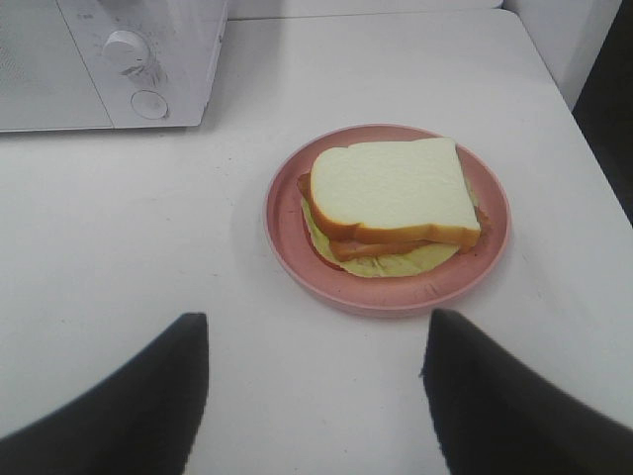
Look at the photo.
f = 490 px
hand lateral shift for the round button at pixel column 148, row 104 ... Left 6.3 inches
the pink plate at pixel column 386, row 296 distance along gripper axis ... 9.7 inches
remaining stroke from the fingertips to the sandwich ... 10.5 inches
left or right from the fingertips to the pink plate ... Right
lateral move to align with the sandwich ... Right 2.5 inches
